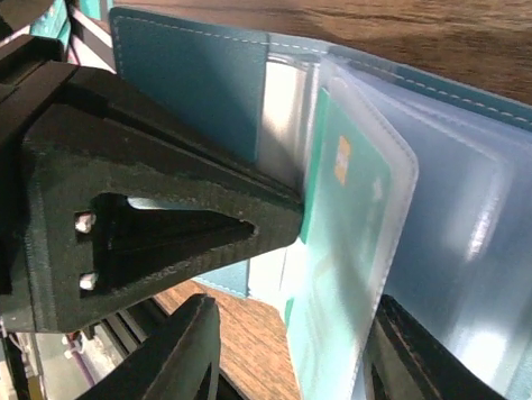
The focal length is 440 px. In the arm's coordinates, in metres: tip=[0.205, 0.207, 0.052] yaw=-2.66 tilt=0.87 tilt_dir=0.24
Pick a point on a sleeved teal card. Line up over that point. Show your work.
Sleeved teal card: pixel (345, 207)
Going straight down, the gripper lands at: (331, 299)
Error right in the picture ≈ -0.001 m
Error up in the picture ≈ 0.022 m
Picture right, in the arm's axes = (cos(yaw), sin(yaw)) = (cos(-2.66), sin(-2.66)) = (-0.886, -0.463)
Picture up, in the arm's axes = (-sin(yaw), cos(yaw)) = (0.463, -0.886)
Move = error right × picture right + error up × picture up = -0.001 × (-0.886, -0.463) + 0.022 × (0.463, -0.886) = (0.011, -0.019) m
Goal = tip + move = (0.205, 0.207) + (0.011, -0.019) = (0.216, 0.188) m
Length of the move = √(0.011² + (-0.019)²) = 0.022 m
Lined up before moving (within 0.02 m)? 0.022 ≥ 0.02, so no
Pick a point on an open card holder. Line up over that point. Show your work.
Open card holder: pixel (191, 83)
Going straight down, the gripper lands at: (331, 299)
Error right in the picture ≈ -0.064 m
Error up in the picture ≈ 0.047 m
Picture right, in the arm's axes = (cos(yaw), sin(yaw)) = (cos(-2.66), sin(-2.66)) = (-0.886, -0.463)
Picture up, in the arm's axes = (-sin(yaw), cos(yaw)) = (0.463, -0.886)
Move = error right × picture right + error up × picture up = -0.064 × (-0.886, -0.463) + 0.047 × (0.463, -0.886) = (0.078, -0.012) m
Goal = tip + move = (0.205, 0.207) + (0.078, -0.012) = (0.283, 0.195) m
Length of the move = √(0.078² + (-0.012)²) = 0.079 m
Lined up before moving (within 0.02 m)? 0.079 ≥ 0.02, so no
